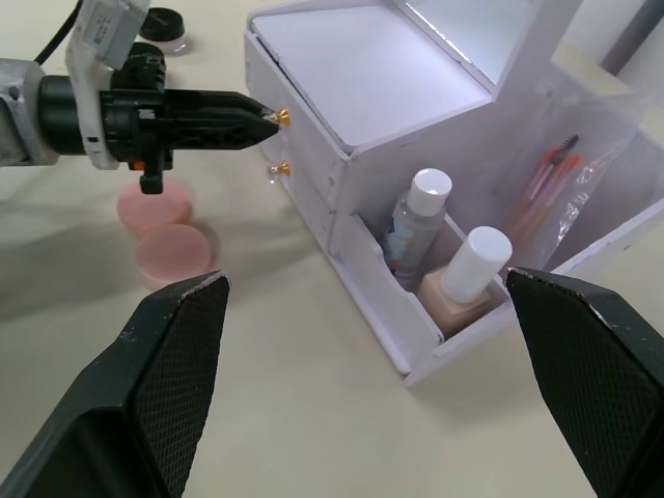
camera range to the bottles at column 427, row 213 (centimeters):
24.3
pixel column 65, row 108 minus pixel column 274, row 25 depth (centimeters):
-7.1
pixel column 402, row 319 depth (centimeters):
26.3
